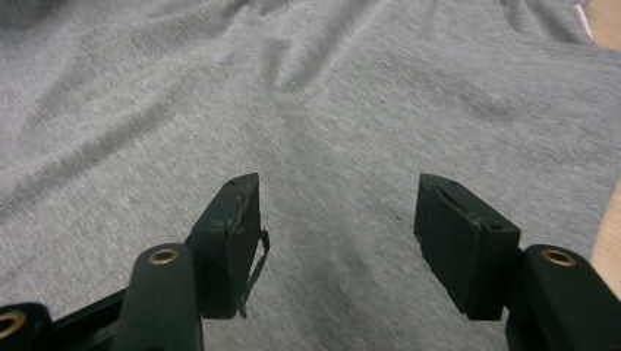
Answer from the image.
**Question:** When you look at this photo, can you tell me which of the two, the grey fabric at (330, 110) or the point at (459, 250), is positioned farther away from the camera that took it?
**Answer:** The grey fabric at (330, 110).

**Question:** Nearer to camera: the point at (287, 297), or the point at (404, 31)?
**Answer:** The point at (287, 297).

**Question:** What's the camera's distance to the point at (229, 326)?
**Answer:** Approx. 120mm.

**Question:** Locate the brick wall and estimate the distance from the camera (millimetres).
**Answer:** No brick wall in view, so I can't say.

